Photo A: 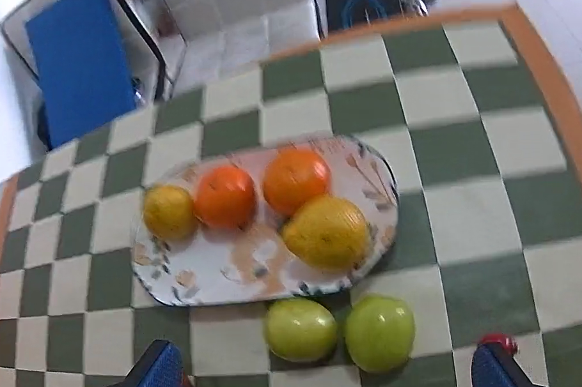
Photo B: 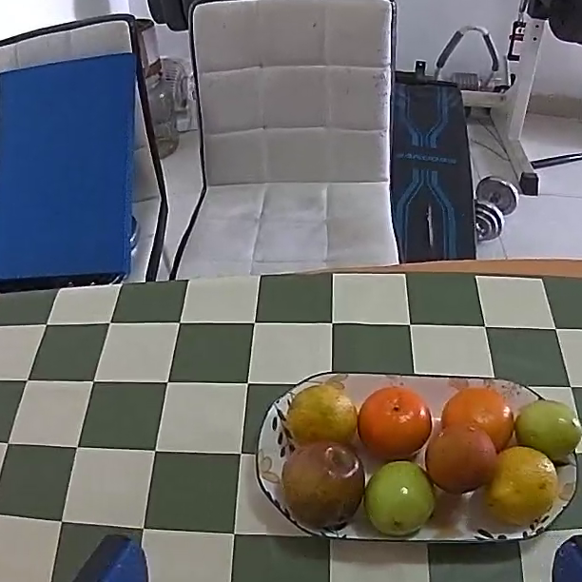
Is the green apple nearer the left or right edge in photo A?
Right
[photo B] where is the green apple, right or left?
Right
